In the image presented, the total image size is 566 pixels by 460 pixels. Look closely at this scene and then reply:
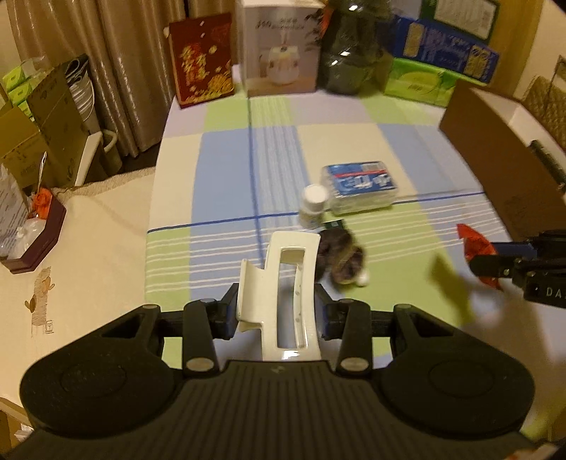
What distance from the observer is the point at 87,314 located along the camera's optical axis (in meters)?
0.47

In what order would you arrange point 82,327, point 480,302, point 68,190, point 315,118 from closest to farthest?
point 480,302, point 315,118, point 82,327, point 68,190

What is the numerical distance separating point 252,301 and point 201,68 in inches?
15.66

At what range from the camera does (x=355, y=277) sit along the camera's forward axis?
0.24 meters

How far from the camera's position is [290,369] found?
0.06 m

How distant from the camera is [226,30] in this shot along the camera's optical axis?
33.2 centimetres

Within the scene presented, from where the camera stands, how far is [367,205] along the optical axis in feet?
0.98

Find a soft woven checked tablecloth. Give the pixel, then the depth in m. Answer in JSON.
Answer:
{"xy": [226, 170], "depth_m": 0.337}

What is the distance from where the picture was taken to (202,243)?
275mm

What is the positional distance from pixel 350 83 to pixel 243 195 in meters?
0.32

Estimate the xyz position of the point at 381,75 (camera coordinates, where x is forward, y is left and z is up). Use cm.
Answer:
(47.4, -22.5, 32.6)

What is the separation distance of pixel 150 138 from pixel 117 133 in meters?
0.22

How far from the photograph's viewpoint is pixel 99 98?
1.06m

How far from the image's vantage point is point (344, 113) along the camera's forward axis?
0.43 metres

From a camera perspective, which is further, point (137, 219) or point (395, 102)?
point (137, 219)

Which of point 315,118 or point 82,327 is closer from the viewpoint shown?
point 315,118

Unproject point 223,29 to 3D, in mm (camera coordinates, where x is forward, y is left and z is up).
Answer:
(328, 87, 310)

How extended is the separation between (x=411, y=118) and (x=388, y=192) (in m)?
0.27
